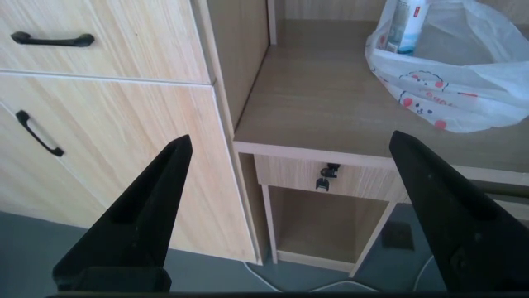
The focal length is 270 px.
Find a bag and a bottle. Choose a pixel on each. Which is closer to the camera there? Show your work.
Bag: at (459, 84), depth ≈ 41.6 cm
Bottle: at (399, 38), depth ≈ 48.2 cm
Comparison: 41.6 < 48.2
Closer: bag
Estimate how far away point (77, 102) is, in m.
0.47
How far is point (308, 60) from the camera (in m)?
0.60
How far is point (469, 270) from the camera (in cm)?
8.0
